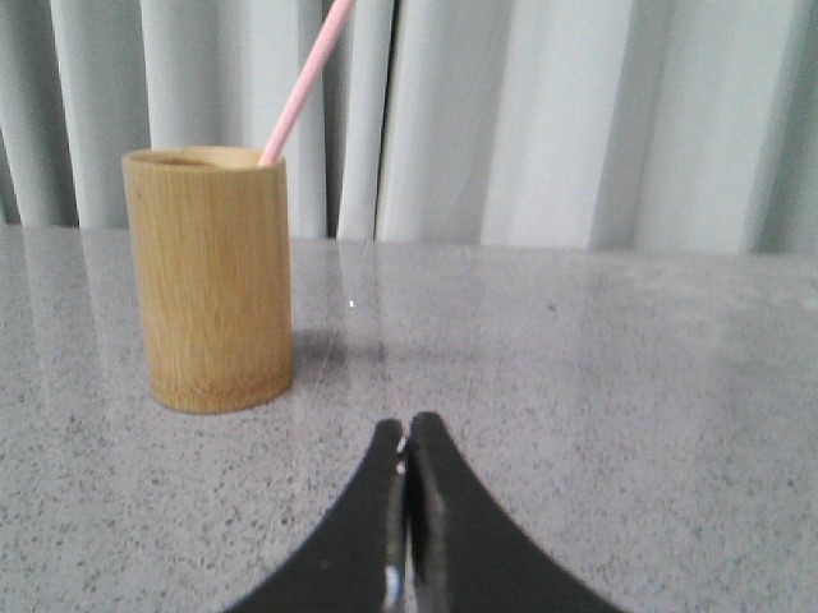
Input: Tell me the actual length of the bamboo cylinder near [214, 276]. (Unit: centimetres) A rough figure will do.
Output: ~15cm.
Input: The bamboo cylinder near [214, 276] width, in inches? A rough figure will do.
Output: ~3in.
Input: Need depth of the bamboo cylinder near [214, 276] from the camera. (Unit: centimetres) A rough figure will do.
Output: ~31cm.
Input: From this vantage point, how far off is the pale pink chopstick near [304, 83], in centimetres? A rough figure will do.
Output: ~31cm.
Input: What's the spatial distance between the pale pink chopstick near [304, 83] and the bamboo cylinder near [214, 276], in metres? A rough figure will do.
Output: ~0.10m.
